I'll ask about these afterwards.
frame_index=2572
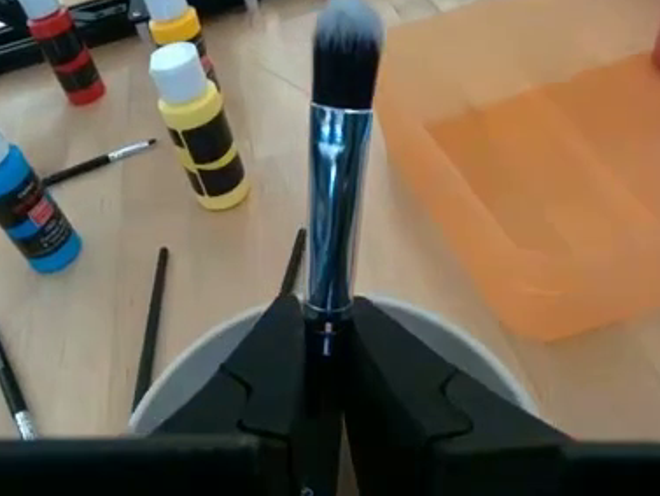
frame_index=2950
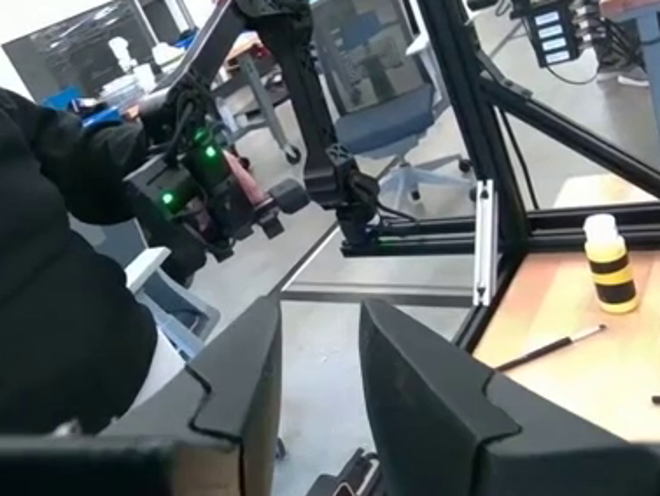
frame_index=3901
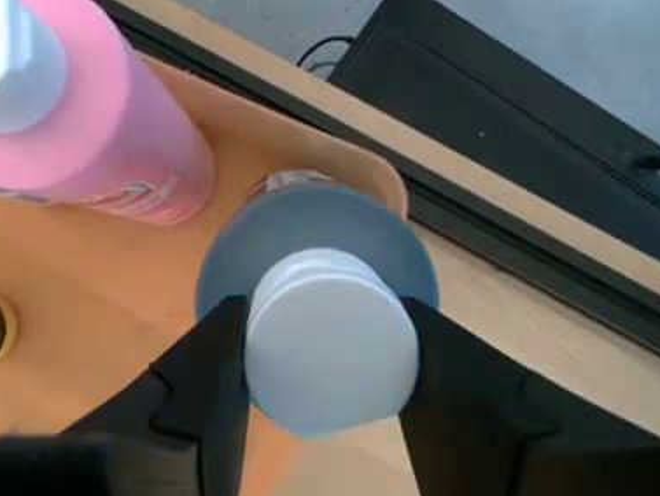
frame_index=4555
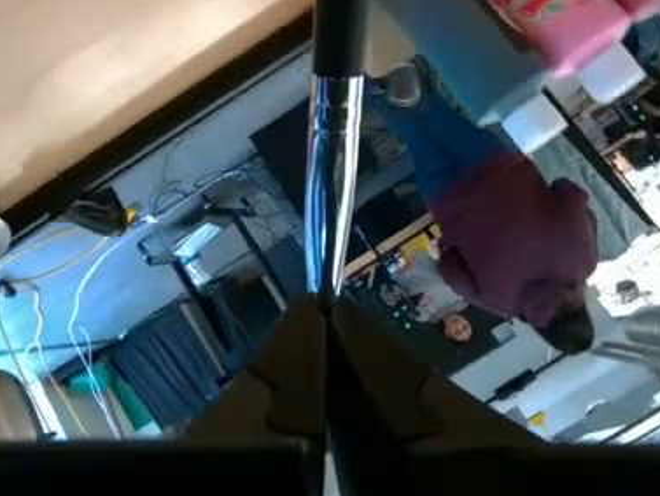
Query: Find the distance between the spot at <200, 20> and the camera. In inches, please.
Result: Maybe 12.6 in.
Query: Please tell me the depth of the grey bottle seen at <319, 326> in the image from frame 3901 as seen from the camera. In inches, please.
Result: I'd say 3.5 in.
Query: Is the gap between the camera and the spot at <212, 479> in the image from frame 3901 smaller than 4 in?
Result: Yes.
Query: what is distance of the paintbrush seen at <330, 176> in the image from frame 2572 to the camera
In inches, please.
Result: Close to 3.1 in.
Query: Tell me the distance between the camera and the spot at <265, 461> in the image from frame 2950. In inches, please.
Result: 3.4 in.
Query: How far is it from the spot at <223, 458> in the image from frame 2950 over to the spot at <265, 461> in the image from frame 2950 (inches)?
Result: Roughly 1.5 in.
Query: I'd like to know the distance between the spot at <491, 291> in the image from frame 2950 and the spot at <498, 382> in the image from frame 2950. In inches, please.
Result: Roughly 25.1 in.
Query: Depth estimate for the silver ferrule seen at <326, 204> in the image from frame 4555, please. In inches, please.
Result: Maybe 3.6 in.
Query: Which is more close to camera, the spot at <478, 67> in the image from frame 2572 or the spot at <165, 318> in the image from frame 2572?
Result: That's the spot at <165, 318> in the image from frame 2572.
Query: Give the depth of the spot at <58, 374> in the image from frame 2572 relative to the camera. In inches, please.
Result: The camera is 11.1 in from the spot at <58, 374> in the image from frame 2572.
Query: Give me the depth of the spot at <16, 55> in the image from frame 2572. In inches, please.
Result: The depth is 20.6 in.
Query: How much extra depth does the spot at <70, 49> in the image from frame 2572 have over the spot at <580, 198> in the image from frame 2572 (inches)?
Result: It's 4.8 in farther away.
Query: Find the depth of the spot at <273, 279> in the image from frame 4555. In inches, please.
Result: 131.9 in.
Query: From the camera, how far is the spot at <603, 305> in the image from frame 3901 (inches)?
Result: It's about 10.0 in away.
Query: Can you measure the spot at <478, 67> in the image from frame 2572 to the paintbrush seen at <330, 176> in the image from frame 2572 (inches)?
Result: They're about 12.2 in apart.
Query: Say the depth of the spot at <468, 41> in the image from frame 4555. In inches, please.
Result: Roughly 12.5 in.
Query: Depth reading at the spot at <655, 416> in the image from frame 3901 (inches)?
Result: Around 10.4 in.
